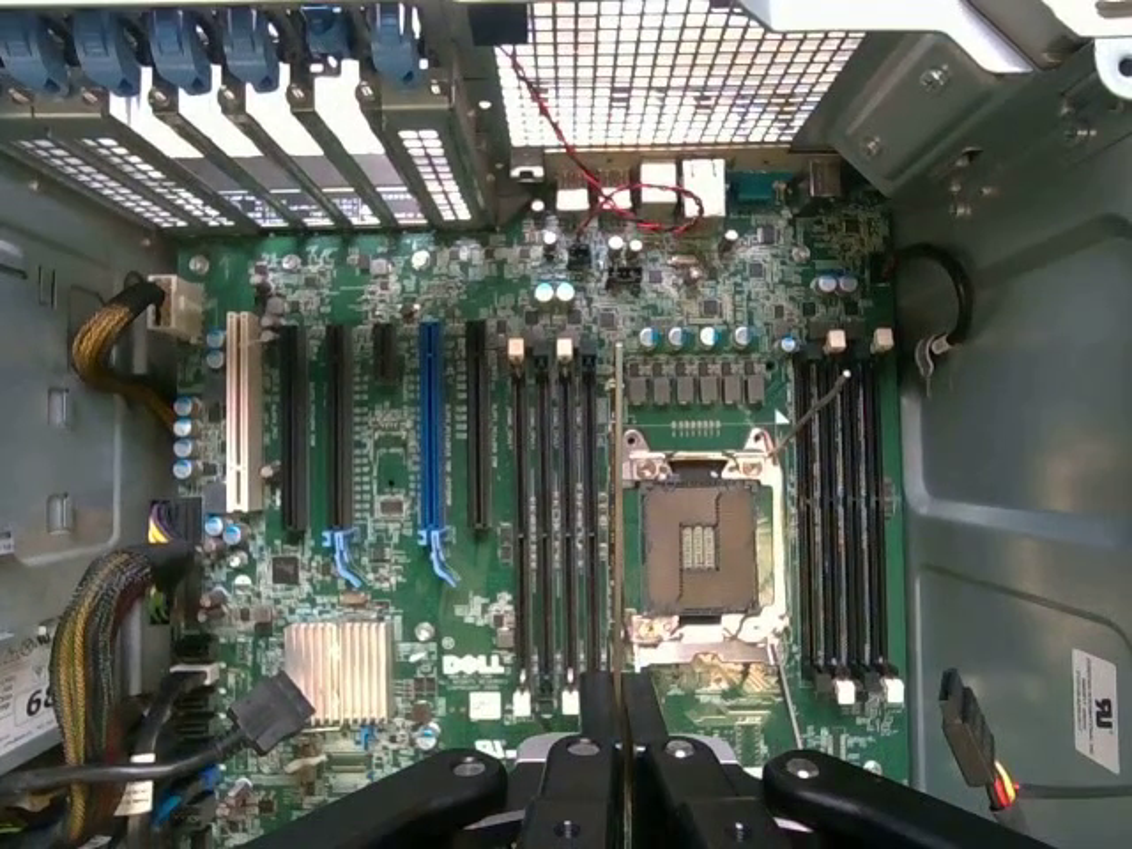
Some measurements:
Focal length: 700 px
Operator: What does the processor chip seen at [701, 561] measure across?
Robot: about 50 millimetres
